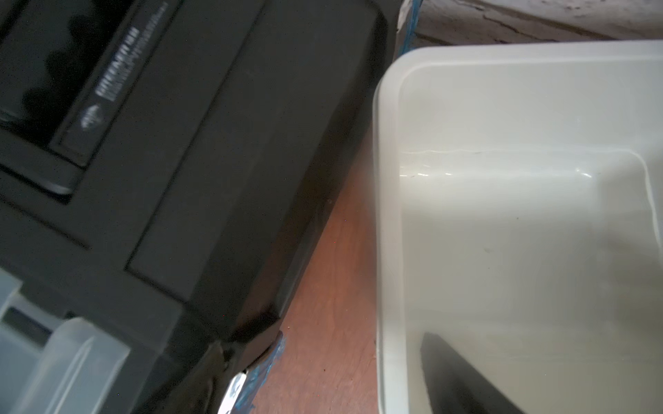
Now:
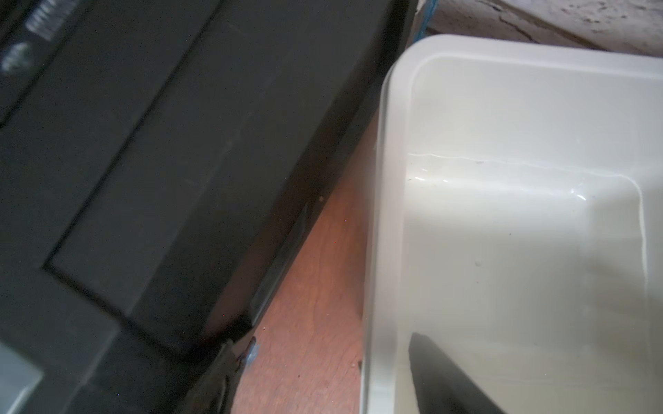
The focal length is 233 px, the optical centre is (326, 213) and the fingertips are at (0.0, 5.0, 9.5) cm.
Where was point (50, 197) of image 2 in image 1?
[125, 217]
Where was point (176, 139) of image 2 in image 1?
[212, 163]
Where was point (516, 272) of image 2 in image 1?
[526, 255]
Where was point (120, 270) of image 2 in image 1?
[179, 267]
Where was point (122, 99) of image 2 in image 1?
[170, 137]
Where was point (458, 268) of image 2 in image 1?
[467, 256]
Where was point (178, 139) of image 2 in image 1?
[213, 163]
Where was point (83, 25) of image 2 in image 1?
[138, 85]
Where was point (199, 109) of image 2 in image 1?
[227, 138]
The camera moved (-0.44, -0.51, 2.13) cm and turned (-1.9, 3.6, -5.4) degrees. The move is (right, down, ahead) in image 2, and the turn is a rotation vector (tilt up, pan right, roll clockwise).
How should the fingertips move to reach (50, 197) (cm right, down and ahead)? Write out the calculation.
Match in image 1: (125, 217)
Lens distortion: small
Without the rotation = (125, 217) rotated by (1.9, -3.6, 5.4) degrees = (99, 188)
Disparity in x = 99 − 50 = 49 px
Pixels from centre = 99 − 326 = -227 px
Depth = (focal length × move right − pixels from centre × move ahead) / disparity = (233 × (-0.44) − (-227) × 2.13) / 49 = (-102.52 − (-483.51)) / 49 = 380.99 / 49 = 7.8 cm
Right of the camera = (x − centre x) × depth / focal length = (50 − 326) × 7.8 / 233 = -9.2 cm
Down from the camera = (y − centre y) × depth / focal length = (197 − 213) × 7.8 / 233 = -0.5 cm
From the fingertips = (right, down, depth) − fingertips = (-9.2, -0.5, 7.8) − (0.0, 5.0, 9.5) = (-9.2, -5.5, -1.7) cm
Would the fingertips close on that exact spot? no
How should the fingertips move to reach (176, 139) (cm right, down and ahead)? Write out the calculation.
Match in image 1: (212, 163)
Lens distortion: small
Without the rotation = (212, 163) rotated by (1.9, -3.6, 5.4) degrees = (198, 141)
Disparity in x = 198 − 176 = 22 px
Pixels from centre = 198 − 326 = -128 px
Depth = (focal length × move right − pixels from centre × move ahead) / disparity = (233 × (-0.44) − (-128) × 2.13) / 22 = (-102.52 − (-272.64)) / 22 = 170.12 / 22 = 7.7 cm
Right of the camera ≈ -5.0 cm
Down from the camera ≈ -2.3 cm
From the fingertips = (right, down, depth) − fingertips = (-5.0, -2.3, 7.7) − (0.0, 5.0, 9.5) = (-5.0, -7.3, -1.8) cm
Would the fingertips close on that exact spot? no
